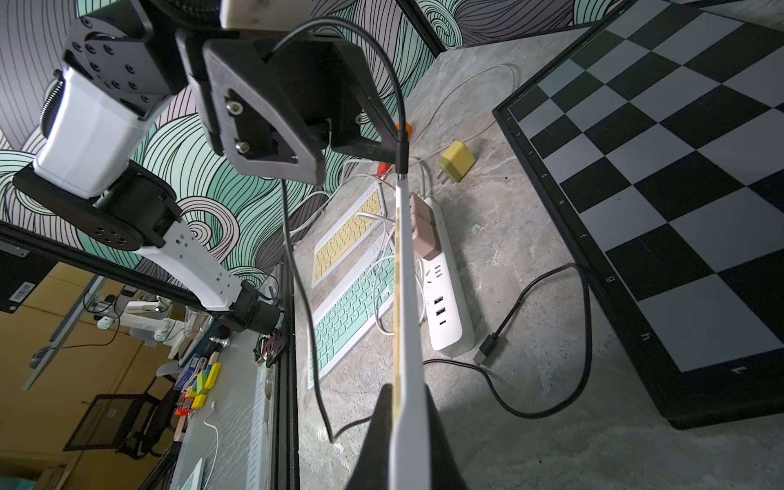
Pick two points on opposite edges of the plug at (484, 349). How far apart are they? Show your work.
Actual span ≈ 3.7 cm
Opposite edges: (474, 363), (496, 334)
Span in pixels = √((496 − 474)² + (363 − 334)²) = 36 px
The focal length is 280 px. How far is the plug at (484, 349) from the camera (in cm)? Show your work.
Distance = focal length × actual span / span in pixels = 280 × 3.7 / 36 = 28.8 cm
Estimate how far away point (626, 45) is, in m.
0.27
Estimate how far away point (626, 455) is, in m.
0.18
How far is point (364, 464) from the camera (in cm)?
6.3
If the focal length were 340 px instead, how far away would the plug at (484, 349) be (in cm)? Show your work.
Distance = focal length × actual span / span in pixels = 340 × 3.7 / 36 = 34.9 cm
